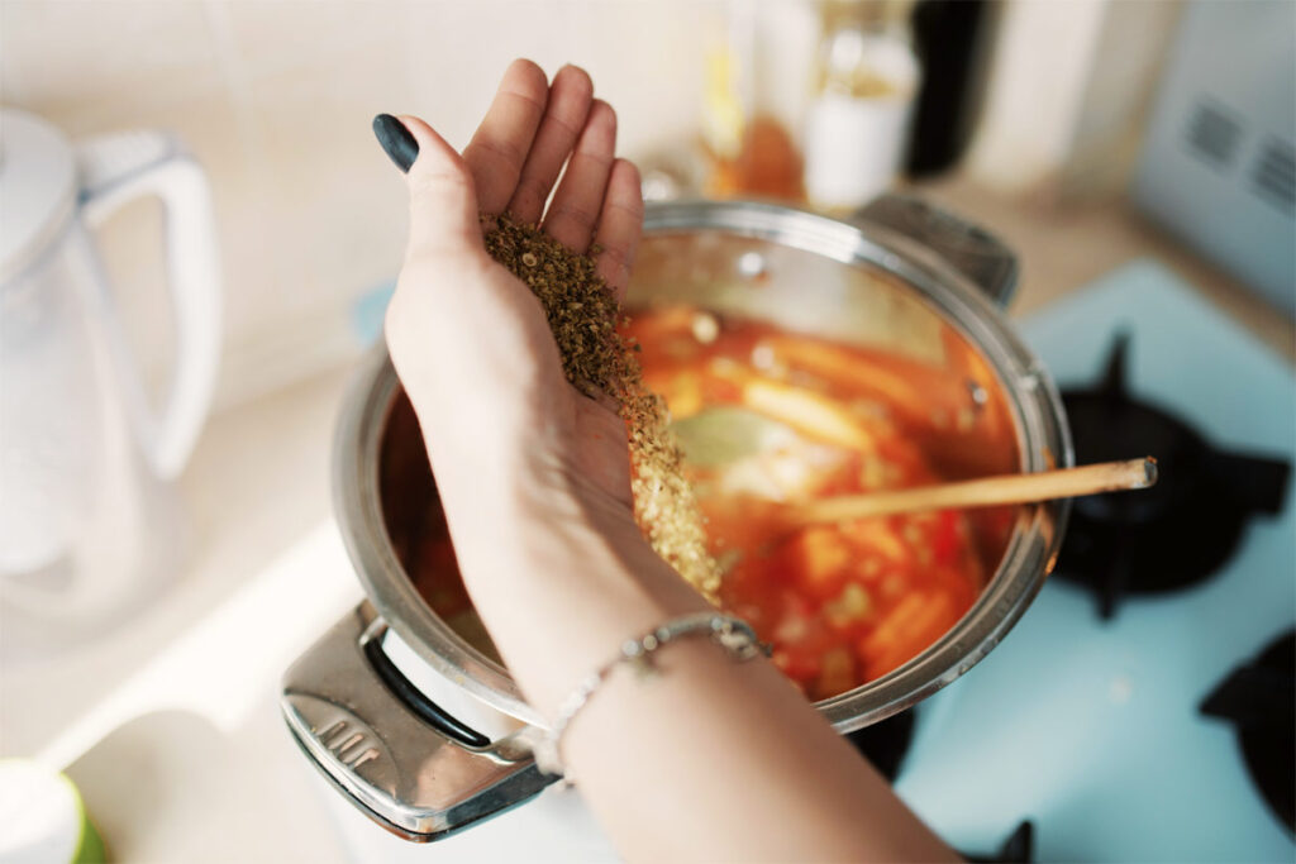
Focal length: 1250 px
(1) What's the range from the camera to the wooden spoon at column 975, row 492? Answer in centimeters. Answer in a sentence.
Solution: From where the picture was taken, the wooden spoon at column 975, row 492 is about 45.7 centimeters away.
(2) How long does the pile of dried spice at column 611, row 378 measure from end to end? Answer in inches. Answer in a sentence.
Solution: The longest visible dimension of the pile of dried spice at column 611, row 378 is 5.6 inches.
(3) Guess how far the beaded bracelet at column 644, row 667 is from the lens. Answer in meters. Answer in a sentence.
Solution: Along the camera's viewing axis, the beaded bracelet at column 644, row 667 is 0.325 meters out.
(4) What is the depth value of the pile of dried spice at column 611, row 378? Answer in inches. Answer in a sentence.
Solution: The range from the camera to the pile of dried spice at column 611, row 378 is 16.0 inches.
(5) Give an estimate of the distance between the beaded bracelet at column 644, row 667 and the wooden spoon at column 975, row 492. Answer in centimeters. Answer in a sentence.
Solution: The real-world distance between the beaded bracelet at column 644, row 667 and the wooden spoon at column 975, row 492 is approximately 18.2 centimeters.
